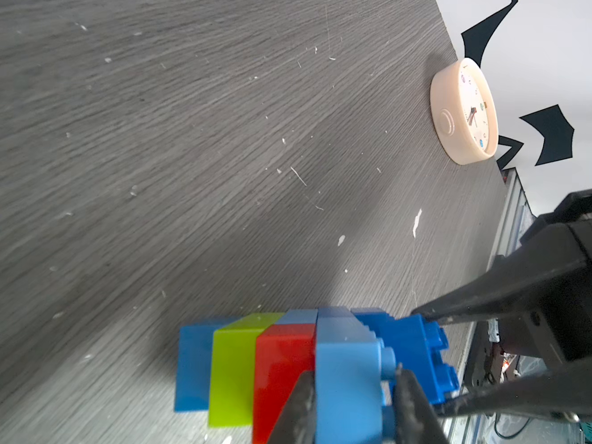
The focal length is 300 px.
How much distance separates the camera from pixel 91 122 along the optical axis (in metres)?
0.152

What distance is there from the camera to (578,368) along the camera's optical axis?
8.9 cm

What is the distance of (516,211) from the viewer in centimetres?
48.4

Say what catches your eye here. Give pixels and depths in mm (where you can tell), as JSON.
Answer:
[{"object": "red brick", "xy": [281, 365], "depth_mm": 92}, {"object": "light blue brick", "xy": [348, 425], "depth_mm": 75}, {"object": "lime green brick", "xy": [234, 374], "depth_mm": 111}, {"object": "blue end brick", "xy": [192, 365]}]

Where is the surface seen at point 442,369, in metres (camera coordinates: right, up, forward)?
(0.055, -0.052, 0.104)

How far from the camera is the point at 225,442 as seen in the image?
0.539ft

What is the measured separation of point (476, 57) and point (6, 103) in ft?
1.848

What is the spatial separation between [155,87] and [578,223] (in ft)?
0.690

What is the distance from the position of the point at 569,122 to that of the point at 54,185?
61.9cm

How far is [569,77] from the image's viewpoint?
1.262 ft

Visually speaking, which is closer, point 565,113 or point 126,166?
point 126,166

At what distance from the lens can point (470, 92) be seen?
0.338 m

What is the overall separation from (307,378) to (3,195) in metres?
0.130

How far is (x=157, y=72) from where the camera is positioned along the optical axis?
171 millimetres

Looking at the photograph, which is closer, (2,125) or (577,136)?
(2,125)

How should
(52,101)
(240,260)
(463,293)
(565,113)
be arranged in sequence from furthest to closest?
(565,113) > (240,260) > (52,101) > (463,293)

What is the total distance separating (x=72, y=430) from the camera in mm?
135

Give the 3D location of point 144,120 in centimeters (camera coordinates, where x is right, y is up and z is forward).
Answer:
(-7.2, 4.7, 16.4)
